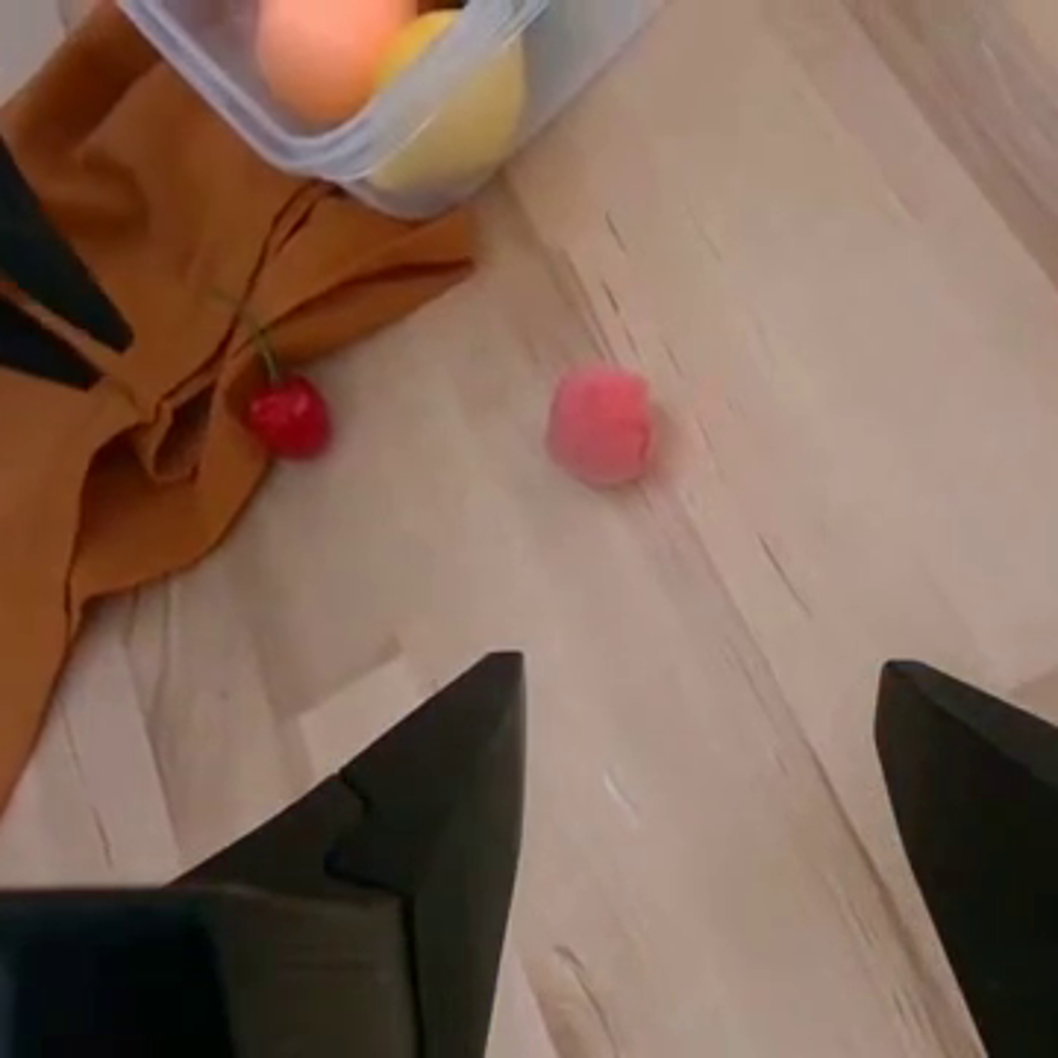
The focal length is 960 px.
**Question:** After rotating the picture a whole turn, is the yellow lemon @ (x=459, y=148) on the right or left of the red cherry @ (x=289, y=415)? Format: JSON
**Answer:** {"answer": "right"}

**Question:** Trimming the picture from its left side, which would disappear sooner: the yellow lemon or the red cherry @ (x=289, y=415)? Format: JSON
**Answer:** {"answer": "the red cherry"}

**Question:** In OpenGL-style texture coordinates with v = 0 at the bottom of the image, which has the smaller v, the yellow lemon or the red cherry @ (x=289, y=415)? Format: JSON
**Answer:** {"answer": "the red cherry"}

